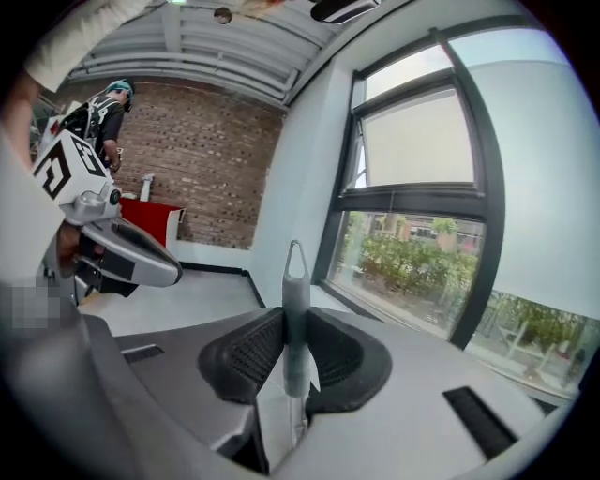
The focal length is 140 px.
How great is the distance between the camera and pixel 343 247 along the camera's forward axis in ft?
3.434

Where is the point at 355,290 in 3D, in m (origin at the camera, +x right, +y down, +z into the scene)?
(0.386, 0.357, 0.877)

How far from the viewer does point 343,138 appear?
3.285 ft

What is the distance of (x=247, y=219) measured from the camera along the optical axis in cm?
187.1

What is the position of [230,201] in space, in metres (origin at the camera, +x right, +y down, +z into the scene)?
(-0.876, -0.462, 1.715)

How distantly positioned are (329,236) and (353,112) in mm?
1080

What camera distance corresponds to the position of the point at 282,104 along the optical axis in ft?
5.471

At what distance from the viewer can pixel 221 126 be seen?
1447 millimetres

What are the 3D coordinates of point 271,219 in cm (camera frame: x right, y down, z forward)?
(-26.4, -16.9, 140.2)

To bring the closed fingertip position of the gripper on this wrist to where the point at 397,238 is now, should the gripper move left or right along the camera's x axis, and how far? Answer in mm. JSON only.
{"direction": "right", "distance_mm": 564}

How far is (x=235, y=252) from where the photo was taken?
1831 mm

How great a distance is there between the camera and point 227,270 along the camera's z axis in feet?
5.821

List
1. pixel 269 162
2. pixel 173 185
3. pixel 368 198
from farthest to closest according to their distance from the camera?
1. pixel 269 162
2. pixel 173 185
3. pixel 368 198

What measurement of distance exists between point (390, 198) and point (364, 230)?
11.54 inches

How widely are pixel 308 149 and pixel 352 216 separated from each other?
596 mm

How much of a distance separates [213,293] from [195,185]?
128.9cm

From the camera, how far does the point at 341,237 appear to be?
1067 millimetres

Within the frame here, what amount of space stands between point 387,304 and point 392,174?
76.7cm

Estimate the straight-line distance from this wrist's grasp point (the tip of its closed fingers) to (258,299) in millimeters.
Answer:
1375

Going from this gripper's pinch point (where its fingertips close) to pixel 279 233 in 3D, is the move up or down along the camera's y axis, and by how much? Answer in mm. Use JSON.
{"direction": "up", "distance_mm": 76}

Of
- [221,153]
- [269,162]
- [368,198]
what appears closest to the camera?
[368,198]

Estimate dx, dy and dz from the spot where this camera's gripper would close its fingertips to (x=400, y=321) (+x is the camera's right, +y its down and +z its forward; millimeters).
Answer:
(532, 378, 462)

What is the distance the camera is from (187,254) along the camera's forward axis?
152.3cm

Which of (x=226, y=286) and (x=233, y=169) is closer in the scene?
(x=226, y=286)

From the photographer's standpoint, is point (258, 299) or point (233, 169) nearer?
point (258, 299)

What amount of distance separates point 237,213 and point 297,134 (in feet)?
3.931
